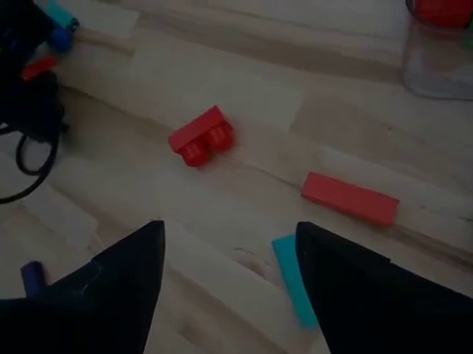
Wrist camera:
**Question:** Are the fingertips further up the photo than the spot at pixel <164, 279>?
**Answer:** yes

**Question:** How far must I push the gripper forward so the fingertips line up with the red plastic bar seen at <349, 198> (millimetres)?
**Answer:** ~157mm

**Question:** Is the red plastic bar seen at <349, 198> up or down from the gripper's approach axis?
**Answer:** down

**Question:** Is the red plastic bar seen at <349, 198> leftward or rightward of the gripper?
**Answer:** right

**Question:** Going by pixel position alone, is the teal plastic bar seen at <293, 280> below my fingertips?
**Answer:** yes

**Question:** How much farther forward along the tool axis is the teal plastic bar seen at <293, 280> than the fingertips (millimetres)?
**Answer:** ~134mm

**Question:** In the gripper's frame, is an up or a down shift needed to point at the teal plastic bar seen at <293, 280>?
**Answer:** down

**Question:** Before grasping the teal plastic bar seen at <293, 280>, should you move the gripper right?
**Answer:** yes

